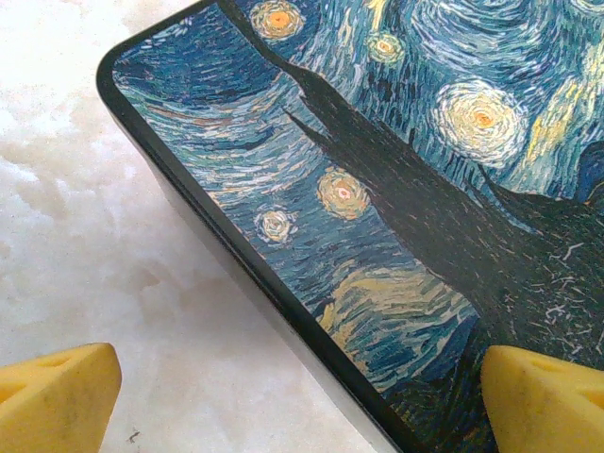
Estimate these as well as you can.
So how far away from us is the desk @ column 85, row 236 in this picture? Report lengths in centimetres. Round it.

18 centimetres

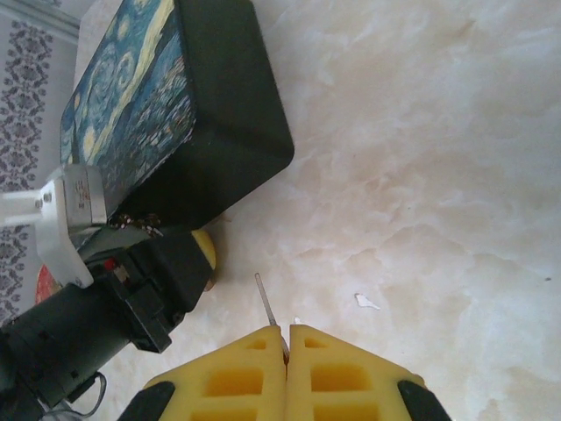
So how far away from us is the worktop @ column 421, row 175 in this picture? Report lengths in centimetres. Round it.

18 centimetres

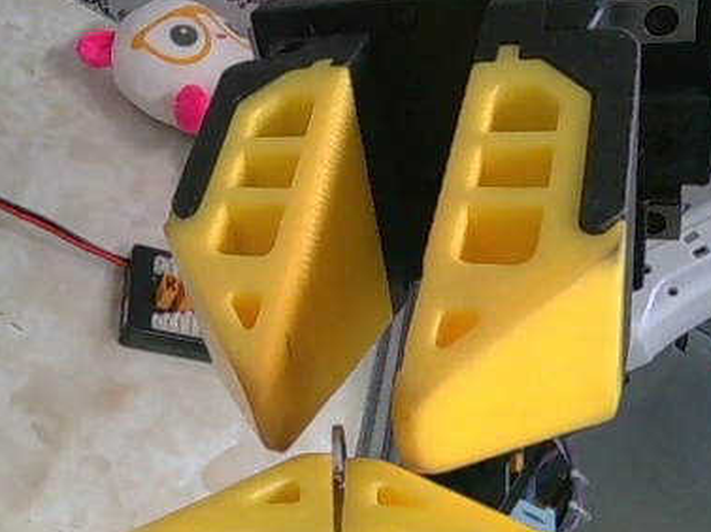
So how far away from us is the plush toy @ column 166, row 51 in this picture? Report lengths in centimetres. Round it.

53 centimetres

